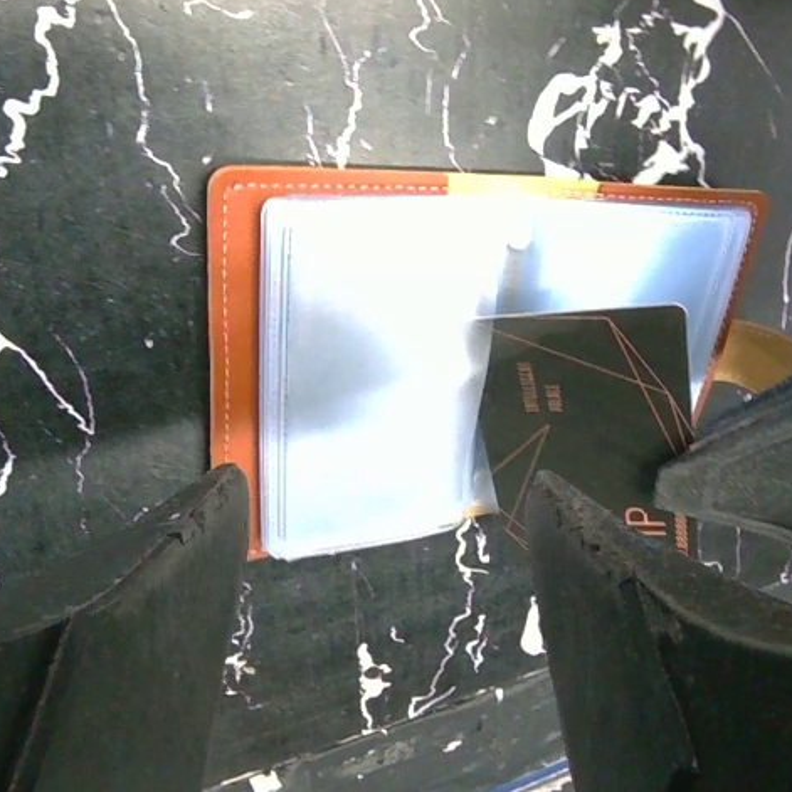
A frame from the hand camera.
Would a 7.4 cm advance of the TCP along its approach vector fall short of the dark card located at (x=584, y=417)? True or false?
False.

